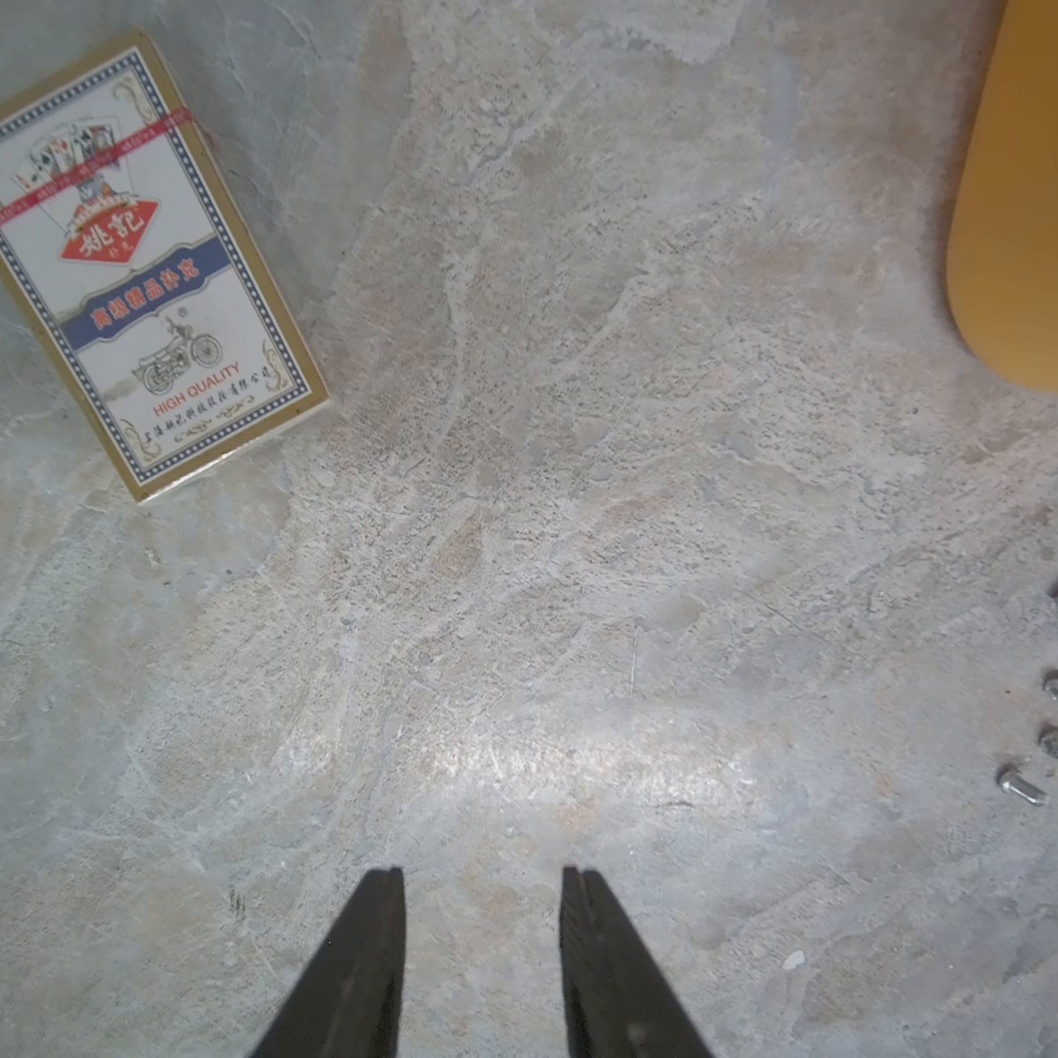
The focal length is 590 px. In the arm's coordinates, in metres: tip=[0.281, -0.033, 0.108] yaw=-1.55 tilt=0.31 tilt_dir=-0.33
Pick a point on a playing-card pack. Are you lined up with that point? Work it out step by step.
Playing-card pack: at (128, 265)
Going straight down, the gripper lands at: (461, 659)
Gap right in the picture ≈ -0.080 m
Gap up in the picture ≈ 0.104 m
Picture right, in the arm's axes = (cos(yaw), sin(yaw)) = (cos(-1.55), sin(-1.55)) = (0.021, -1.000)
Picture up, in the arm's axes = (-sin(yaw), cos(yaw)) = (1.000, 0.021)
Move = gap right × picture right + gap up × picture up = -0.080 × (0.021, -1.000) + 0.104 × (1.000, 0.021) = (0.102, 0.082) m
New position = tip + move = (0.281, -0.033) + (0.102, 0.082) = (0.383, 0.049) m
Distance to move = √(0.102² + 0.082²) = 0.131 m
Lined up (within 0.02 m)? 0.131 ≥ 0.02, so no
